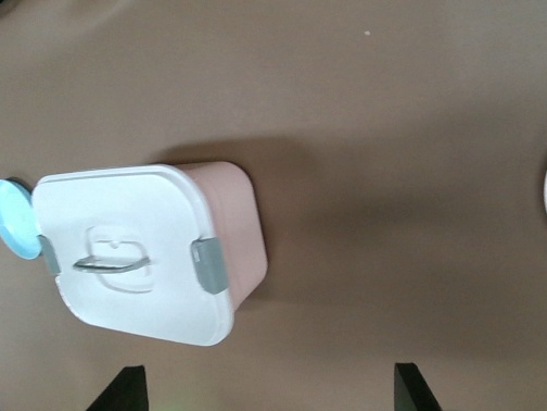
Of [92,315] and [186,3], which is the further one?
[92,315]

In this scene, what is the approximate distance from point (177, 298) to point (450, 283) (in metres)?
0.340

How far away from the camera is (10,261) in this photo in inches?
42.11

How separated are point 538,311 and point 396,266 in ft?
0.550

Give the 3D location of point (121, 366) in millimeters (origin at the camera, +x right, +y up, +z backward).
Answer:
(-345, -366, -959)

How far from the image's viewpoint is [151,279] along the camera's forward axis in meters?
0.550

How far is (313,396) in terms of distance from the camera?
2.218ft

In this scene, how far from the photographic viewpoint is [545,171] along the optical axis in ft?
1.353

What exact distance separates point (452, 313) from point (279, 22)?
41.8 centimetres

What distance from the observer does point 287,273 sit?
24.64 inches

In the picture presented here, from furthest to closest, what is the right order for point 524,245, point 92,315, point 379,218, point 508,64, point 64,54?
point 64,54 > point 92,315 > point 379,218 > point 524,245 > point 508,64

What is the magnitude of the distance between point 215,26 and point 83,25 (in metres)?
0.262

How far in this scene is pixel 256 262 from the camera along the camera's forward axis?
591 mm

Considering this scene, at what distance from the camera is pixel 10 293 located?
1.128 metres

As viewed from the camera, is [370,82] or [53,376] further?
[53,376]

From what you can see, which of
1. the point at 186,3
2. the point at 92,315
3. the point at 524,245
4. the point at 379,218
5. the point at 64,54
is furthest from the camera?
the point at 64,54

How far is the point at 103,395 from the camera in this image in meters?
0.128

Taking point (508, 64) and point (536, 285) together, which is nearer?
point (508, 64)

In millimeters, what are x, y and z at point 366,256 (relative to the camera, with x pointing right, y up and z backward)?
(123, -67, -549)

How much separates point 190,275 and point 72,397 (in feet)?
2.904

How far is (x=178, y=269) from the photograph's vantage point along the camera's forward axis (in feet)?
1.684

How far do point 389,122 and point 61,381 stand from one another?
111.9 cm

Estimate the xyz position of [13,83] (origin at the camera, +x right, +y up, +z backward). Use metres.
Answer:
(-0.493, 0.232, -0.831)
